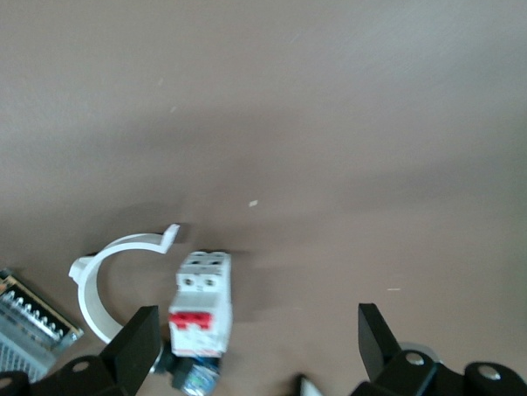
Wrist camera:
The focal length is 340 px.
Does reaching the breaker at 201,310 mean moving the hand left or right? left
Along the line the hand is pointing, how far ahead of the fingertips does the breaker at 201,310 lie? about 0.088 m
